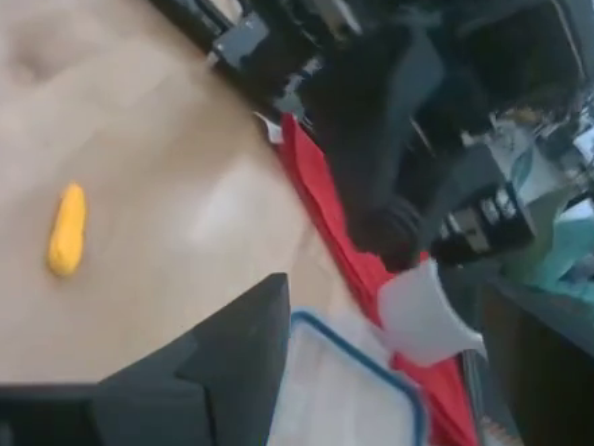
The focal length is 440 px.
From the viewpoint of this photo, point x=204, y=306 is 12 inches away.
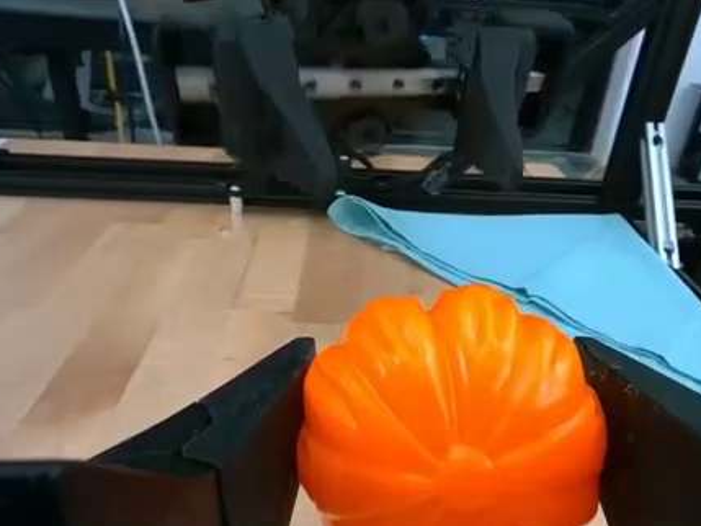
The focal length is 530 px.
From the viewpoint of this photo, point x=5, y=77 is 120 inches away.
